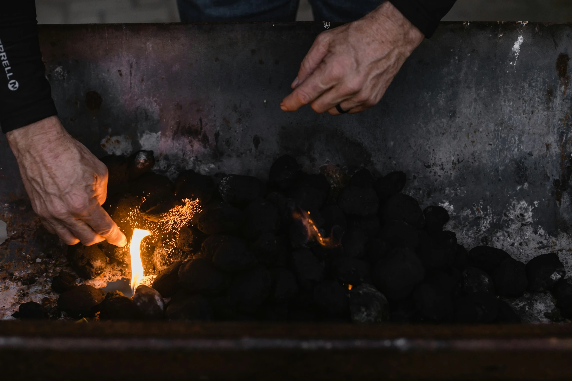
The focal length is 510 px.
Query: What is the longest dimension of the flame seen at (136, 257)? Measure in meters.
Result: It's 0.071 meters long.
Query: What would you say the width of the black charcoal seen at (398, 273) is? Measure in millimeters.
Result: 52 millimeters
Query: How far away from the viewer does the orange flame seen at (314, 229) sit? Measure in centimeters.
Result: About 57.2 centimeters from the camera.
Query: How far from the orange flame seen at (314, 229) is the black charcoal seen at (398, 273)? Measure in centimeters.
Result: They're about 10.4 centimeters apart.
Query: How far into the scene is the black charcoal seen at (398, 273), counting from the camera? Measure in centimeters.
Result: Around 52.7 centimeters.
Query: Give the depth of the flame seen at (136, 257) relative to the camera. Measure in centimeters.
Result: Maybe 57.0 centimeters.
